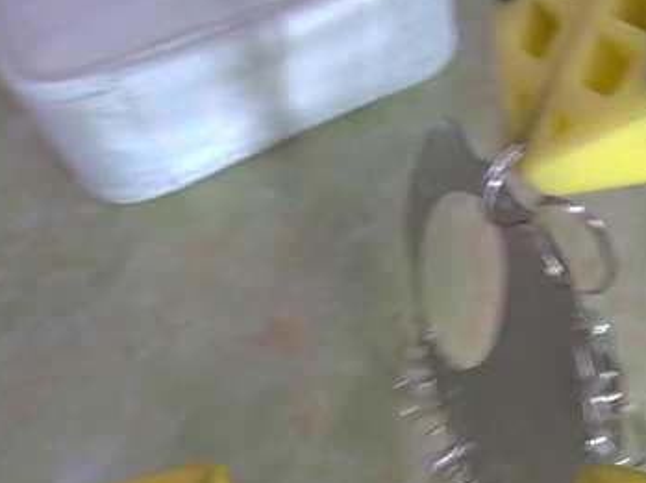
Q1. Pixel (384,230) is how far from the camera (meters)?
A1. about 0.392 meters

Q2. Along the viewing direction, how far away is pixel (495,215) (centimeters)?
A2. about 16.6 centimeters

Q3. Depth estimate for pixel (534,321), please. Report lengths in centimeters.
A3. about 16.5 centimeters

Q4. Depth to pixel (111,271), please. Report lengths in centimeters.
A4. about 40.9 centimeters

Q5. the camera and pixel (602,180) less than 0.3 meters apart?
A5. yes

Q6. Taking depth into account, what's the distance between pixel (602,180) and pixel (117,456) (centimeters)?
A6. about 27.7 centimeters

